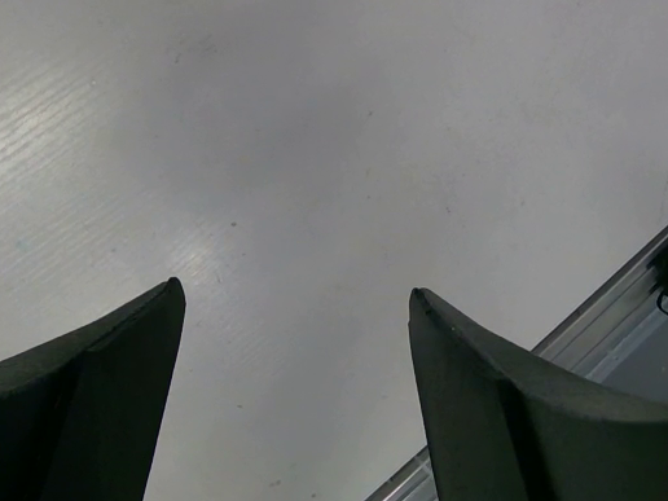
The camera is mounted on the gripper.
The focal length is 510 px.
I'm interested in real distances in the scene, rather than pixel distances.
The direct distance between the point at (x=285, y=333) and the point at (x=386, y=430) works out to 14.2 cm.
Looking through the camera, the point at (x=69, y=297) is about 31.6 cm away.
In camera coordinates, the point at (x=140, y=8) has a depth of 28.5 cm.
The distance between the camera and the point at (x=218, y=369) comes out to 37.1 cm.
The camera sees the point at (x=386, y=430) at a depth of 45.0 cm.
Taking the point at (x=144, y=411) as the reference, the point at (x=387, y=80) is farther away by 24.0 cm.
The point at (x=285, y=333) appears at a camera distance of 38.4 cm.
